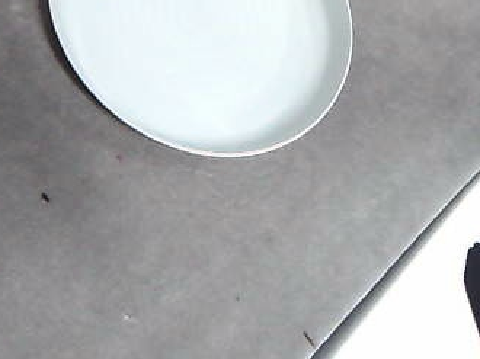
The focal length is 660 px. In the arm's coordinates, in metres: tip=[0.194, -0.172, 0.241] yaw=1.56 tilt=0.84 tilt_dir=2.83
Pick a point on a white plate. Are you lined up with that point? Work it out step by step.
White plate: pixel (201, 13)
Spot straight below the gripper: (81, 357)
Gap right in the picture ≈ 0.053 m
Gap up in the picture ≈ 0.195 m
Picture right, in the arm's axes = (cos(yaw), sin(yaw)) = (cos(1.56), sin(1.56)) = (0.011, 1.000)
Picture up, in the arm's axes = (-sin(yaw), cos(yaw)) = (-1.000, 0.011)
Move = gap right × picture right + gap up × picture up = 0.053 × (0.011, 1.000) + 0.195 × (-1.000, 0.011) = (-0.194, 0.055) m
New position = tip + move = (0.194, -0.172) + (-0.194, 0.055) = (0.000, -0.117) m
Length of the move = √((-0.194)² + 0.055²) = 0.202 m
Lined up (within 0.02 m)? 0.202 ≥ 0.02, so no
